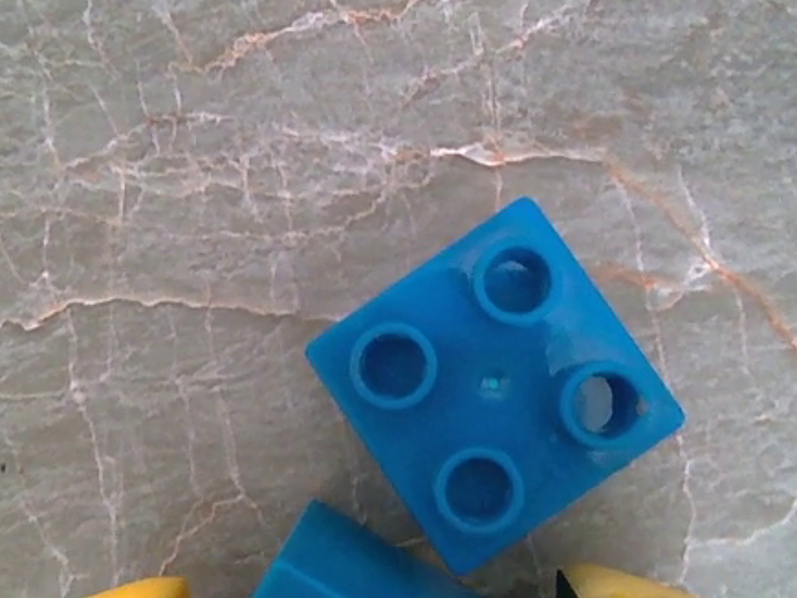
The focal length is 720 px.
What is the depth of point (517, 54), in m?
0.101
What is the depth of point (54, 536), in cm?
10.3
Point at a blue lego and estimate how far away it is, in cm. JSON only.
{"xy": [493, 382], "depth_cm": 8.0}
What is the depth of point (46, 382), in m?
0.103
